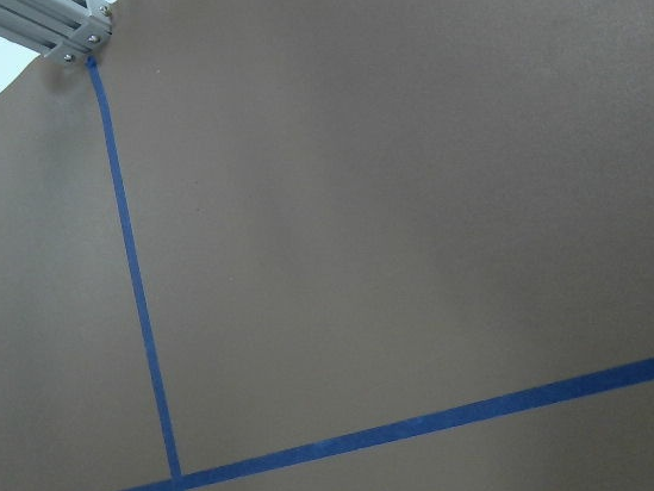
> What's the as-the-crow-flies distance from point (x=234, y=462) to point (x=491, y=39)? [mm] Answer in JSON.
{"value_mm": 319}
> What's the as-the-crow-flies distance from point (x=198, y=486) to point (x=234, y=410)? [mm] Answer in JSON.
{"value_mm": 63}
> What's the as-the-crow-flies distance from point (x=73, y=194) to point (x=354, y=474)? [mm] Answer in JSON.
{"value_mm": 337}
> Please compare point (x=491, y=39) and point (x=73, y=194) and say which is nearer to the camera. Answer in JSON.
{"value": "point (x=491, y=39)"}
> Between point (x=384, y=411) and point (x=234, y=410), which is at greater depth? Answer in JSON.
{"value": "point (x=234, y=410)"}
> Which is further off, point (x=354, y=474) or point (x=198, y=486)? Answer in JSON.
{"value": "point (x=198, y=486)"}
